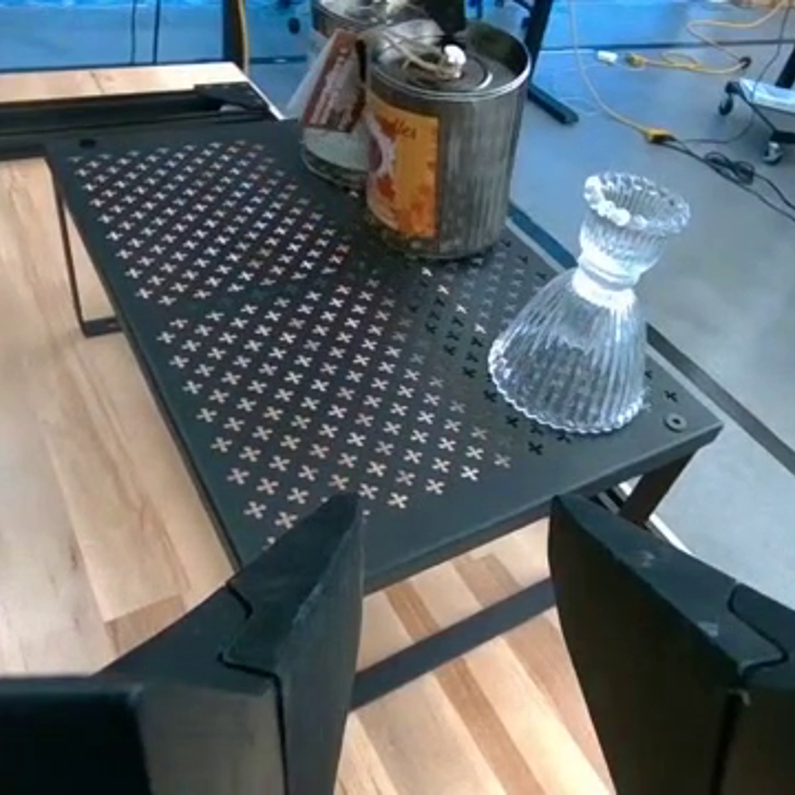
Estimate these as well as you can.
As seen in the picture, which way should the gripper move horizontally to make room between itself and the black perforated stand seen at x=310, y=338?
Right.

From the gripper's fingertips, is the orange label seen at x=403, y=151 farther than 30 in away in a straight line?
No.

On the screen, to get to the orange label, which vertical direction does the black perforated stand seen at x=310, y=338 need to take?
Up.

